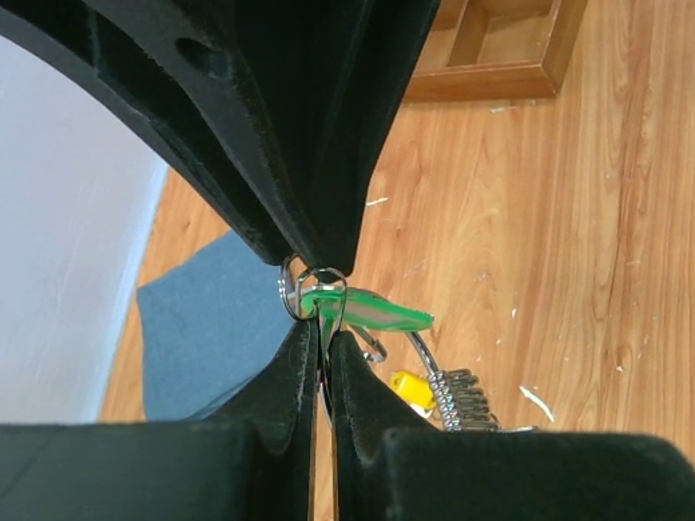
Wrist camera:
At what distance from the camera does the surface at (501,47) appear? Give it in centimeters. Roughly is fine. About 50cm.
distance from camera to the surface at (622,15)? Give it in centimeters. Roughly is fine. About 44cm.
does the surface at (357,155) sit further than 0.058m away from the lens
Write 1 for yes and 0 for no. 1
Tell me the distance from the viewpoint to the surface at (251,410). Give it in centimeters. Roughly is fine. About 8cm.
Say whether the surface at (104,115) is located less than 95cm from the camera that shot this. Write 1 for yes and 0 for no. 1
